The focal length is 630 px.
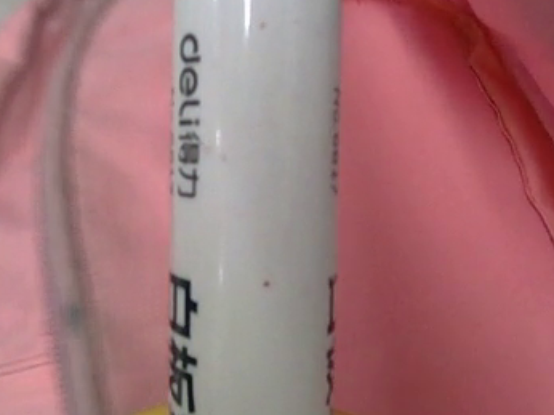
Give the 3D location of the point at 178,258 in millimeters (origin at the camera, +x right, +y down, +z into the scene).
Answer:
(-9, 4, 54)

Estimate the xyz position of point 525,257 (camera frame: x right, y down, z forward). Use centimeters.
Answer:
(9.7, 1.9, 25.3)

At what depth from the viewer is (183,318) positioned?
55 millimetres

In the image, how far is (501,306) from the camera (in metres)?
0.244

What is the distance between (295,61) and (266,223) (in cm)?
1.4

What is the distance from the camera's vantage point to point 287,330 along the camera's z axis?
0.174 ft

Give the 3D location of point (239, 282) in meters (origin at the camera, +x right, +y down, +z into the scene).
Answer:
(-0.003, 0.006, 0.052)

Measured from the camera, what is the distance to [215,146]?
5.1cm

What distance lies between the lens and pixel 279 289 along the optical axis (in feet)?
0.171

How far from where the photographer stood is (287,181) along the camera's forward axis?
51 millimetres

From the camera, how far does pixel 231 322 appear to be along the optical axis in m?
0.053

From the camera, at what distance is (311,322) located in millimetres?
53

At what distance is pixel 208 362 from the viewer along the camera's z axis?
0.054 m

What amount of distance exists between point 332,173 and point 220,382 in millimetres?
20

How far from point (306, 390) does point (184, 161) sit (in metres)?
0.022
